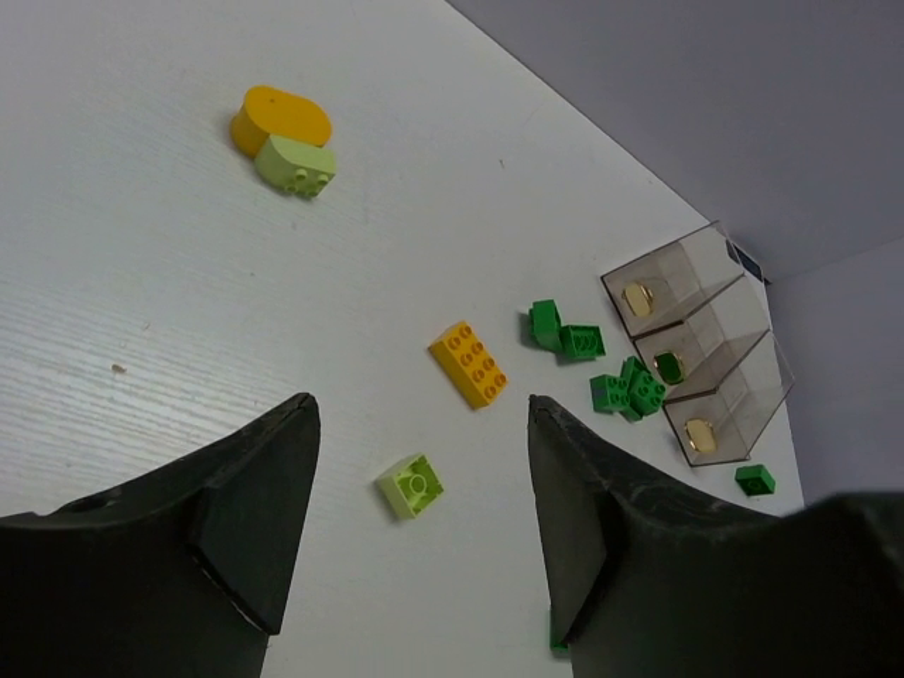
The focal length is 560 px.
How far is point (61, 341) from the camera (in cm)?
28.5
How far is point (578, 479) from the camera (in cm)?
9.2
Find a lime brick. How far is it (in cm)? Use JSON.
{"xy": [413, 485], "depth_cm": 37.8}
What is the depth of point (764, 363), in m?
0.741
